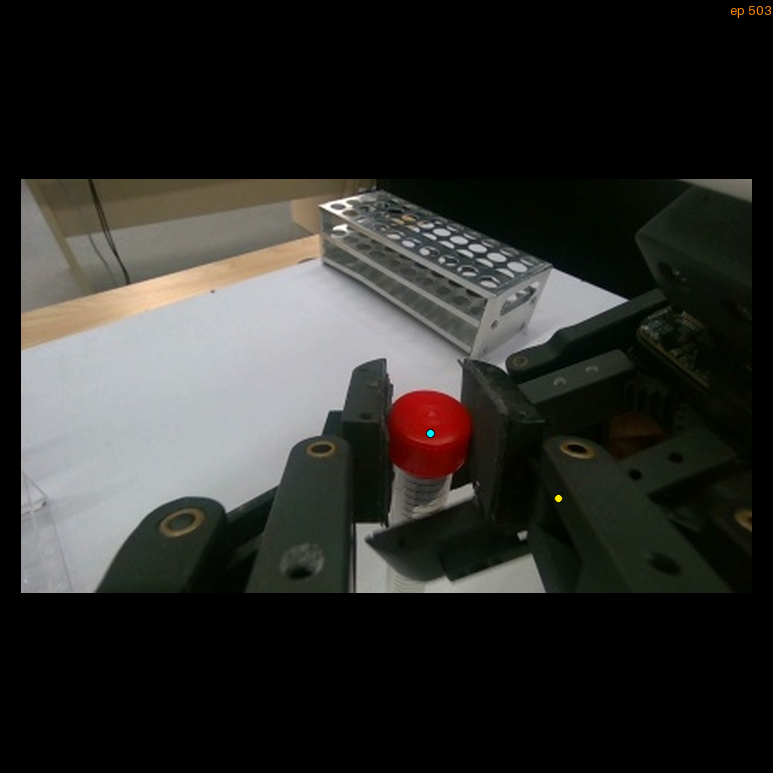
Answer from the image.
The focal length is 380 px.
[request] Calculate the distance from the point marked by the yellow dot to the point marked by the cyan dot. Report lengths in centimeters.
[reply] ~3.5cm
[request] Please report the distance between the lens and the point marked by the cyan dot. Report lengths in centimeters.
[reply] The camera is 9.4cm from the point marked by the cyan dot.
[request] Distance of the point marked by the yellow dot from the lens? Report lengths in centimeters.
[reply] 6.5cm from the camera.
